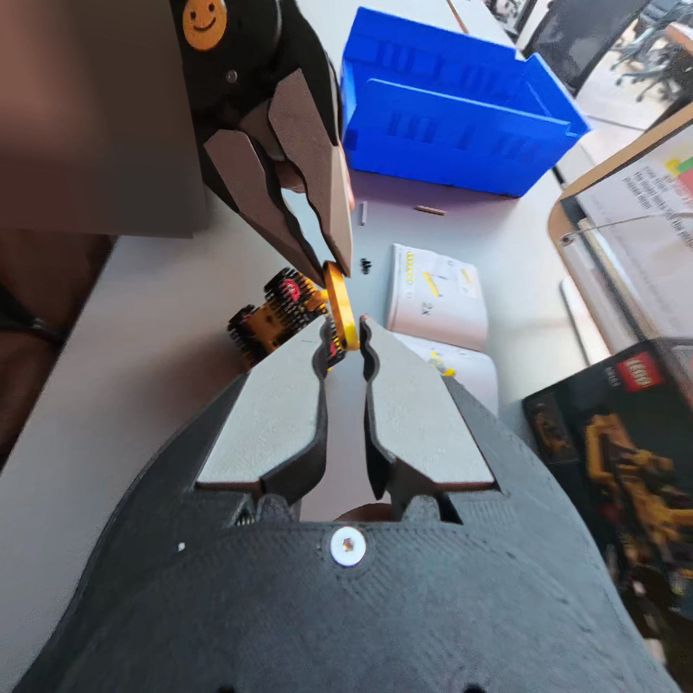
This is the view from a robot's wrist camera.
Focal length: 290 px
[INFO] nearer item, pixel 280,554 vs pixel 145,286: pixel 280,554
[INFO] farther from lens, pixel 394,211 or pixel 636,218: pixel 394,211
[INFO] which farther pixel 282,471 or pixel 381,108: pixel 381,108
[INFO] pixel 636,81 camera range: 334.6 cm
[INFO] measured distance pixel 145,286 to pixel 394,211: 29.1 cm
